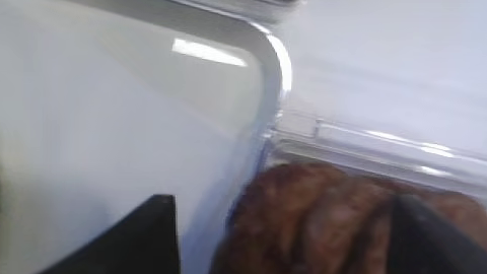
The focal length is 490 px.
To center the gripper's aim on the patty located at (x=250, y=268), which vertical direction in the camera picture? Answer: down
Suppose you drive the end effector forward by 5 inches. Would you still come up short of the patty located at (x=250, y=268)? True or false? Answer: false
Say whether the arm needs to shift left or right to align with the patty located at (x=250, y=268). Answer: left
